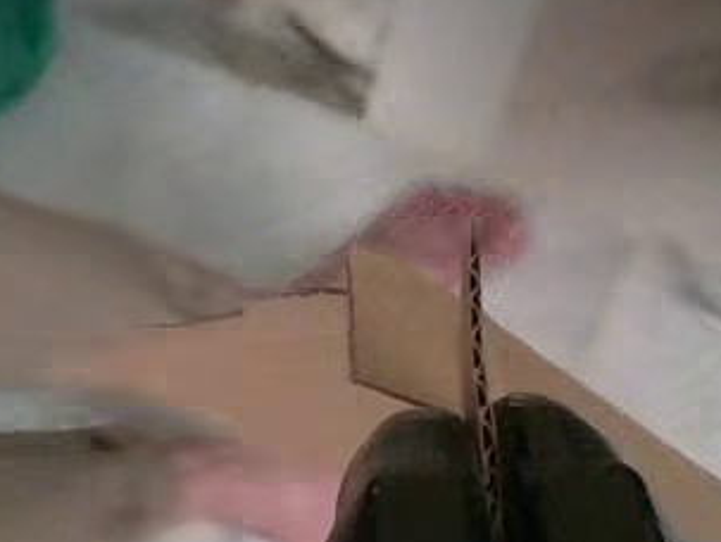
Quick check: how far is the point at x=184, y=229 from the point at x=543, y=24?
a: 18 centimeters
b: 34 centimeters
b

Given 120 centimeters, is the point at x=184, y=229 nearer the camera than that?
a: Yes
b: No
a

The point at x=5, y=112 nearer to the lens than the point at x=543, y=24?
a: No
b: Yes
a

